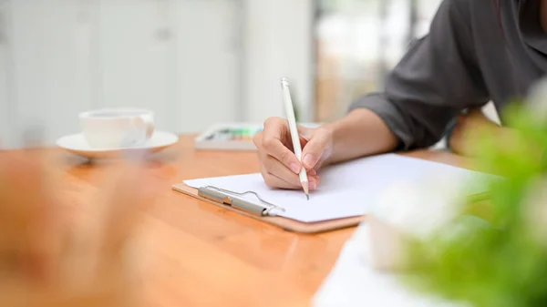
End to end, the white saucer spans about 6.5 in.
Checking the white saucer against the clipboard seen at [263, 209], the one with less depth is the clipboard.
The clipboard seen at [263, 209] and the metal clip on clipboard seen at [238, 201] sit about 1.5 in from each other.
